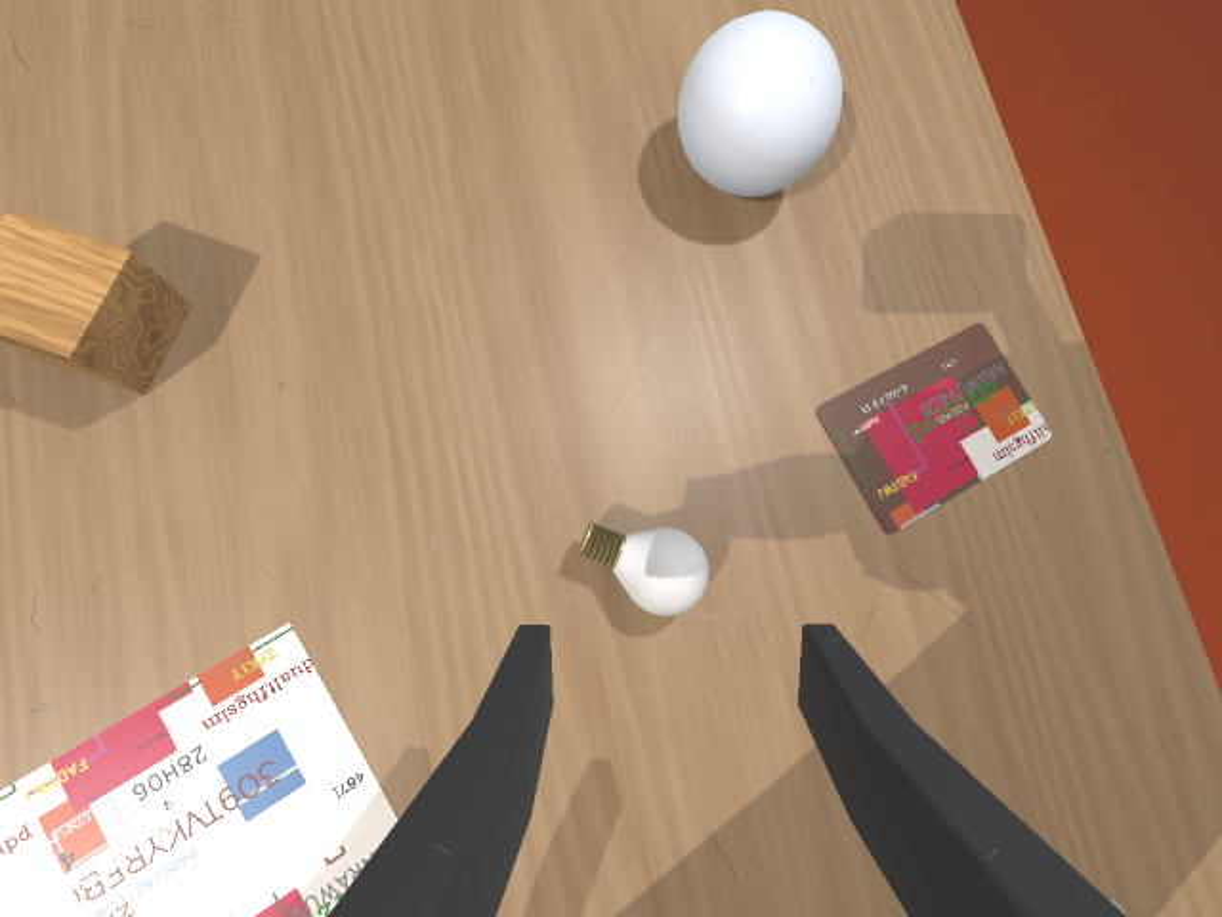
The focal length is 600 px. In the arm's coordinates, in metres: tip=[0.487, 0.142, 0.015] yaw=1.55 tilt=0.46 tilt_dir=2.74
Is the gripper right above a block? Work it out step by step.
Block: at (84, 304)
Going straight down, the gripper lands at: (609, 632)
Error right in the image ≈ -0.147 m
Error up in the image ≈ 0.090 m
Image right, in the arm's axes = (cos(yaw), sin(yaw)) = (cos(1.55), sin(1.55)) = (0.021, 1.000)
Image up, in the arm's axes = (-sin(yaw), cos(yaw)) = (-1.000, 0.021)
Move = error right × image right + error up × image up = -0.147 × (0.021, 1.000) + 0.090 × (-1.000, 0.021) = (-0.093, -0.145) m
Target = tip + move = (0.487, 0.142) + (-0.093, -0.145) = (0.394, -0.003) m
Distance to move = √((-0.093)² + (-0.145)²) = 0.172 m
Lined up (within 0.02 m)? 0.172 ≥ 0.02, so no
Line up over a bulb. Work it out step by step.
Bulb: at (652, 566)
Going straight down, the gripper lands at: (609, 632)
Error right in the image ≈ 0.010 m
Error up in the image ≈ 0.021 m
Image right, in the arm's axes = (cos(yaw), sin(yaw)) = (cos(1.55), sin(1.55)) = (0.021, 1.000)
Image up, in the arm's axes = (-sin(yaw), cos(yaw)) = (-1.000, 0.021)
Move = error right × image right + error up × image up = 0.010 × (0.021, 1.000) + 0.021 × (-1.000, 0.021) = (-0.021, 0.010) m
Target = tip + move = (0.487, 0.142) + (-0.021, 0.010) = (0.466, 0.152) m
Distance to move = √((-0.021)² + 0.010²) = 0.023 m
Lined up before the move (within 0.02 m)? 0.023 ≥ 0.02, so no
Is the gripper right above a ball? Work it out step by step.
Ball: at (760, 104)
Going straight down, the gripper lands at: (609, 632)
Error right in the image ≈ 0.042 m
Error up in the image ≈ 0.164 m
Image right, in the arm's axes = (cos(yaw), sin(yaw)) = (cos(1.55), sin(1.55)) = (0.021, 1.000)
Image up, in the arm's axes = (-sin(yaw), cos(yaw)) = (-1.000, 0.021)
Move = error right × image right + error up × image up = 0.042 × (0.021, 1.000) + 0.164 × (-1.000, 0.021) = (-0.163, 0.045) m
Target = tip + move = (0.487, 0.142) + (-0.163, 0.045) = (0.324, 0.187) m
Distance to move = √((-0.163)² + 0.045²) = 0.169 m
Lined up (within 0.02 m)? 0.169 ≥ 0.02, so no
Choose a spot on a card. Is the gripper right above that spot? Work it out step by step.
Card: at (932, 426)
Going straight down, the gripper lands at: (609, 632)
Error right in the image ≈ 0.126 m
Error up in the image ≈ 0.075 m
Image right, in the arm's axes = (cos(yaw), sin(yaw)) = (cos(1.55), sin(1.55)) = (0.021, 1.000)
Image up, in the arm's axes = (-sin(yaw), cos(yaw)) = (-1.000, 0.021)
Move = error right × image right + error up × image up = 0.126 × (0.021, 1.000) + 0.075 × (-1.000, 0.021) = (-0.072, 0.128) m
Target = tip + move = (0.487, 0.142) + (-0.072, 0.128) = (0.415, 0.270) m
Distance to move = √((-0.072)² + 0.128²) = 0.147 m
Lined up (within 0.02 m)? 0.147 ≥ 0.02, so no
